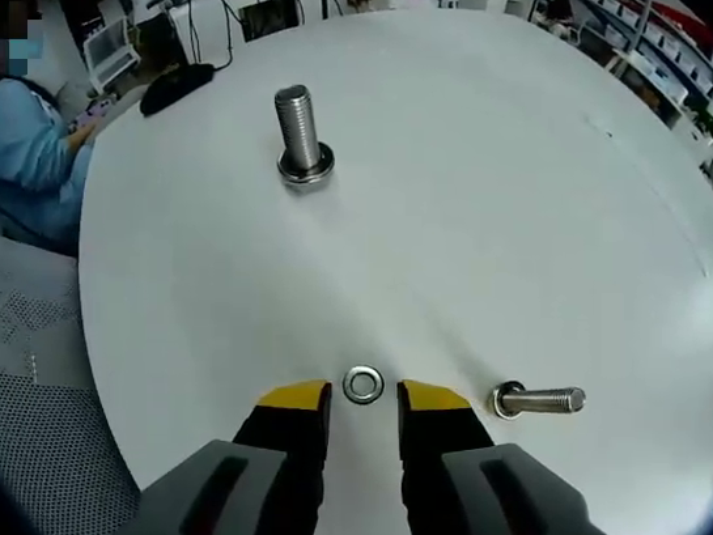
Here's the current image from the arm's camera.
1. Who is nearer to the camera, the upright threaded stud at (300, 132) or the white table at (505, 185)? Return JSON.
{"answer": "upright threaded stud"}
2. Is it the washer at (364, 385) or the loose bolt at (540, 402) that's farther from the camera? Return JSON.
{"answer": "washer"}
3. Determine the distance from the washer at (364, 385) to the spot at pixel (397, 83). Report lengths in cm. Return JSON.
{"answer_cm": 26.9}
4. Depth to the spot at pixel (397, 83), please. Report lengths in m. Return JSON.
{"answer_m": 0.233}
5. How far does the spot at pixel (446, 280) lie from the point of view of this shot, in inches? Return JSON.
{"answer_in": 5.8}
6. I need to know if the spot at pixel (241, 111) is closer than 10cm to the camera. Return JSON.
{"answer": false}
